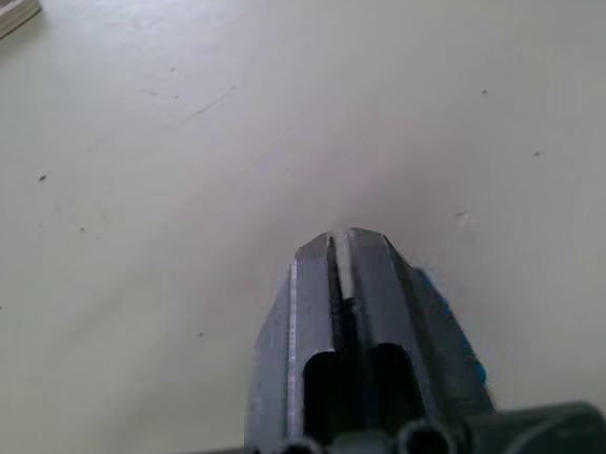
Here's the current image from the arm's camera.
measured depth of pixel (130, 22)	16 cm.
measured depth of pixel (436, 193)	11 cm.
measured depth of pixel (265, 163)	12 cm.
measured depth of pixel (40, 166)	13 cm.
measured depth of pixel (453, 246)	11 cm.
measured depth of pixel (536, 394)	9 cm.
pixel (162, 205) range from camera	12 cm.
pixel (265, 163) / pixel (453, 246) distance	6 cm.
